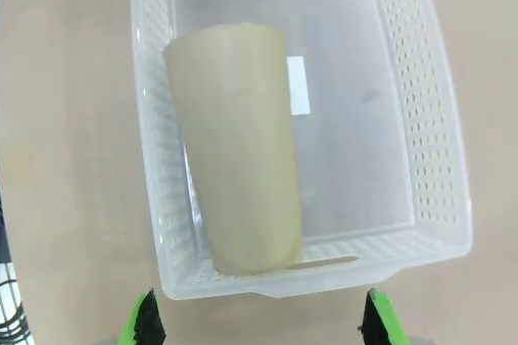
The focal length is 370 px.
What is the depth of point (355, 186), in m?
0.301
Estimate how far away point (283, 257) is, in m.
0.254
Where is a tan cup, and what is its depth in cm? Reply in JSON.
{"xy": [238, 162], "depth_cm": 23.0}
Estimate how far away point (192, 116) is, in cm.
22.8
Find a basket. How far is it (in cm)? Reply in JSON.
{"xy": [433, 142], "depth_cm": 25.8}
